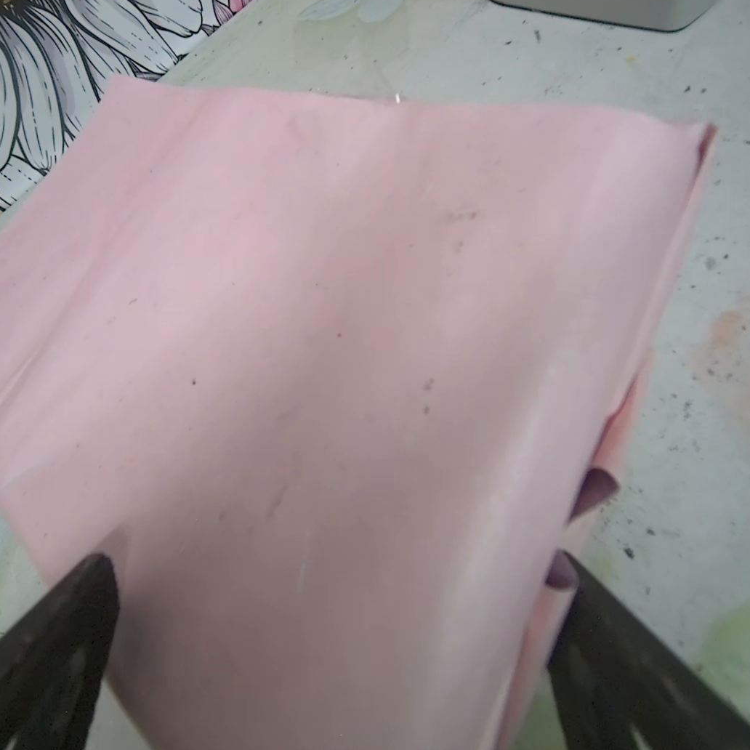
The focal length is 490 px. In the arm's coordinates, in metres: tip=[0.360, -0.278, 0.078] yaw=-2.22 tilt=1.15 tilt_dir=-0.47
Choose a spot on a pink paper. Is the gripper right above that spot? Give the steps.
Pink paper: pixel (282, 359)
Spot straight below the gripper: (326, 588)
Gap right in the image ≈ -0.004 m
Gap up in the image ≈ 0.041 m
Image right, in the arm's axes = (cos(yaw), sin(yaw)) = (cos(-2.22), sin(-2.22)) = (-0.605, -0.797)
Image up, in the arm's axes = (-sin(yaw), cos(yaw)) = (0.797, -0.605)
Move = gap right * image right + gap up * image up = -0.004 * (-0.605, -0.797) + 0.041 * (0.797, -0.605) = (0.035, -0.022) m
Target = tip + move = (0.360, -0.278) + (0.035, -0.022) = (0.395, -0.300) m
Distance to move = sqrt(0.035^2 + (-0.022)^2) = 0.041 m
Lined up (within 0.02 m)? 0.041 >= 0.02, so no
